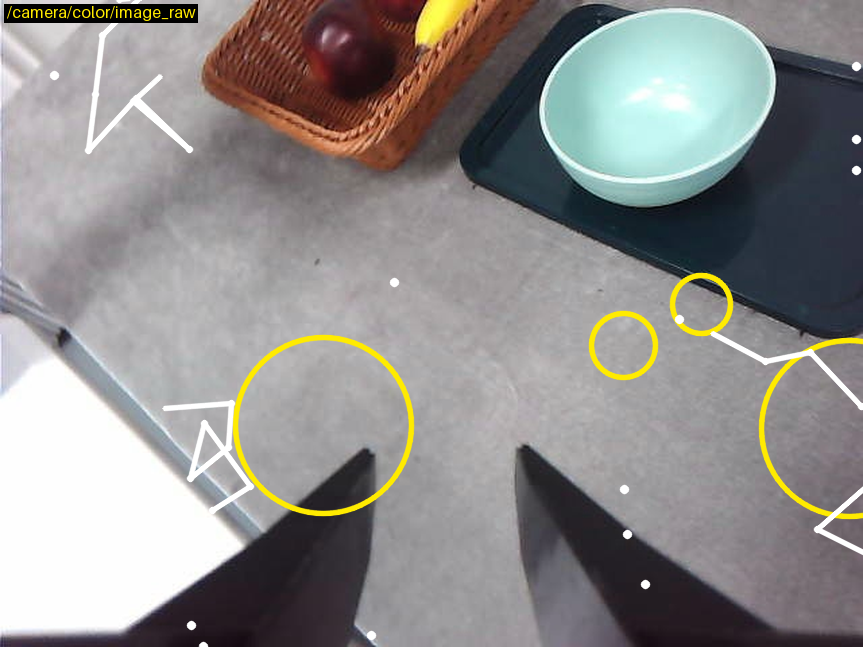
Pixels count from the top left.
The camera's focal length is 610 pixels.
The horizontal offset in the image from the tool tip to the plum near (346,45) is 6.9 cm left.
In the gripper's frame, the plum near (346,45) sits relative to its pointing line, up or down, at 9.9 cm up.
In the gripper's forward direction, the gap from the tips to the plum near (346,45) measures 37.5 cm.
